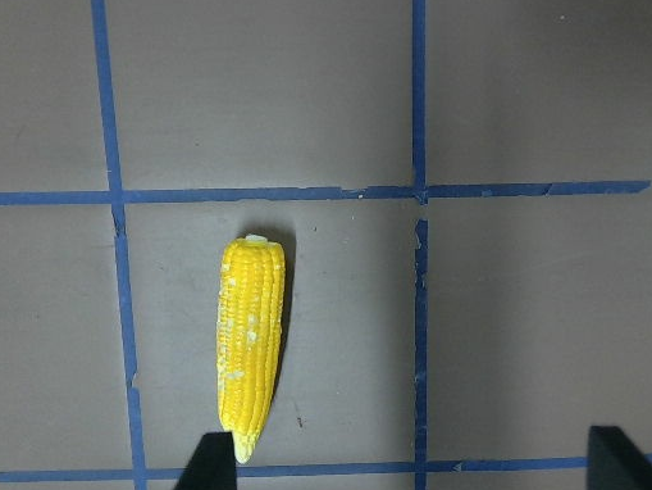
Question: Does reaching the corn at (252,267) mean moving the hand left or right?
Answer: left

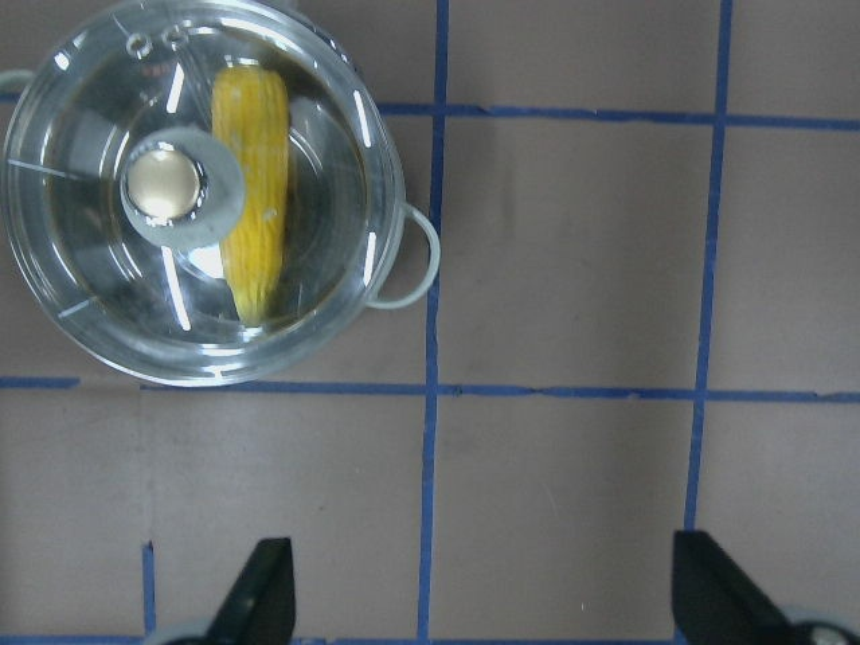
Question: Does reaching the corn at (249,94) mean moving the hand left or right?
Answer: left

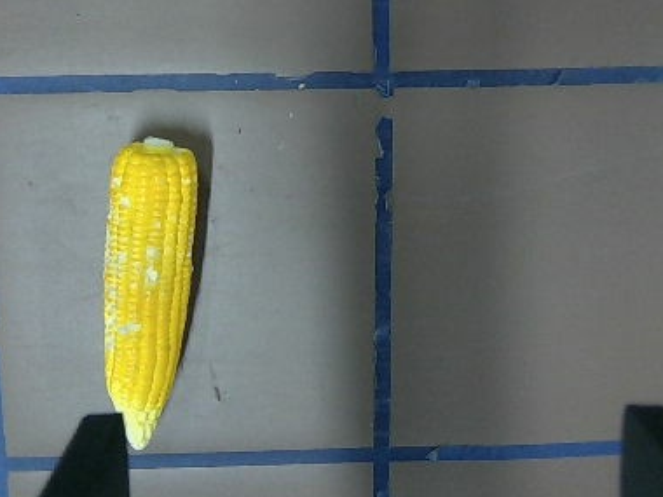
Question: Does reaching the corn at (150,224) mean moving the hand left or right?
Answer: left

